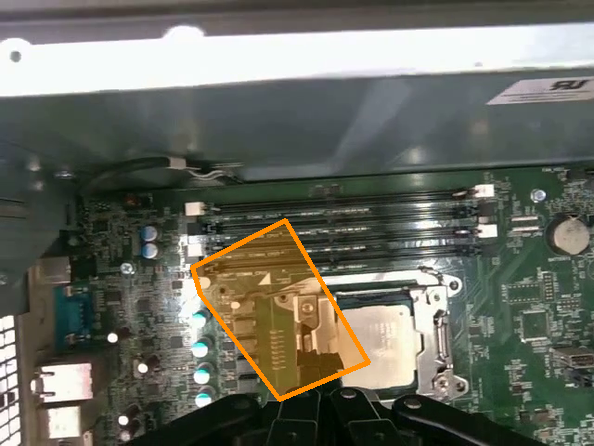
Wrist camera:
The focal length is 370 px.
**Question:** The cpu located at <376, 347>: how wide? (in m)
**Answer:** 0.043 m

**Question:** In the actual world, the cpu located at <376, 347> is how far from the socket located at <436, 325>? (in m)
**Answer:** 0.035 m

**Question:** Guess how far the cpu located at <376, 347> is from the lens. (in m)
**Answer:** 0.194 m

